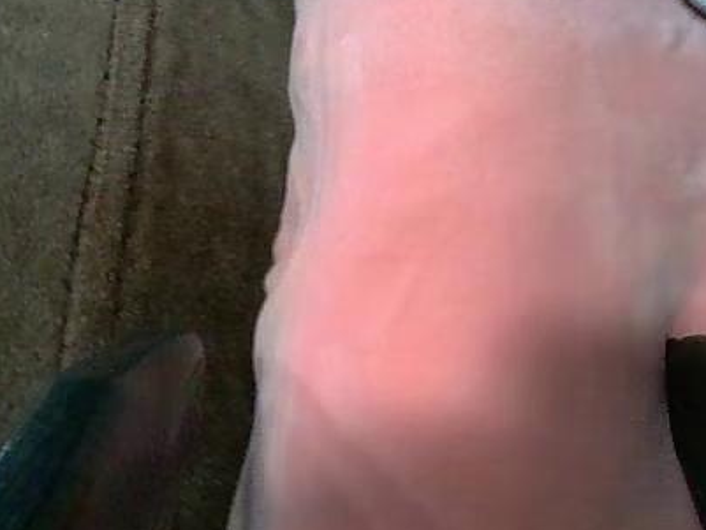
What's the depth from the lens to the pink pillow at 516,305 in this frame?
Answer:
92 mm
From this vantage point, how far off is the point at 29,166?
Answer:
142 mm
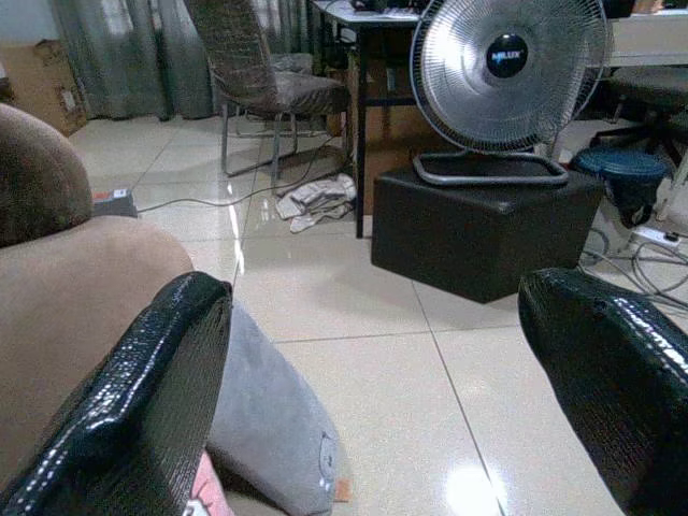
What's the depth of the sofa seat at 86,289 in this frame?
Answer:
645 mm
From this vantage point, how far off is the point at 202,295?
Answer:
84 mm
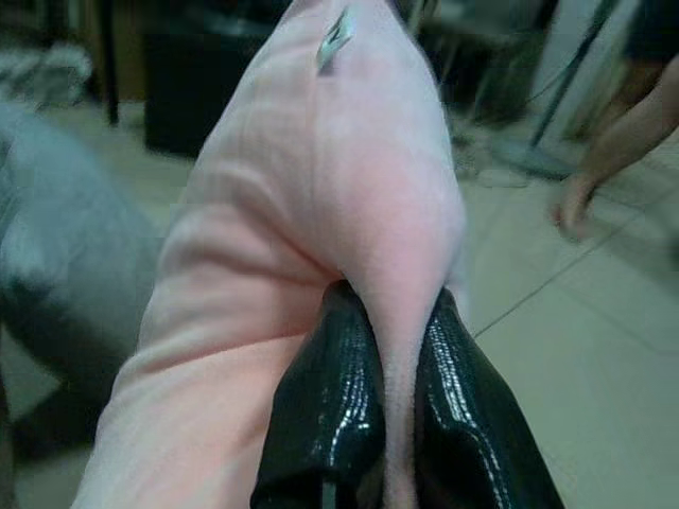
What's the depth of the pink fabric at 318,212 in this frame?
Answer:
97 mm
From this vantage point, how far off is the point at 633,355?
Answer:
888 mm
